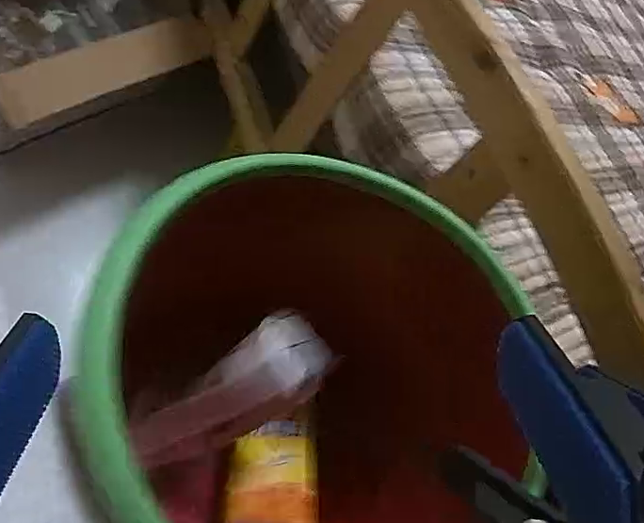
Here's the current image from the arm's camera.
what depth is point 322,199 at Roughly 32.6 cm.
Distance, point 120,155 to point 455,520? Straight line: 67.7 cm.
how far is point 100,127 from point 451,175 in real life I'd say 58.4 cm.
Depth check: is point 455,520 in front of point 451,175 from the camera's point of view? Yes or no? yes
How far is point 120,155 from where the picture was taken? I'd estimate 78.8 cm.
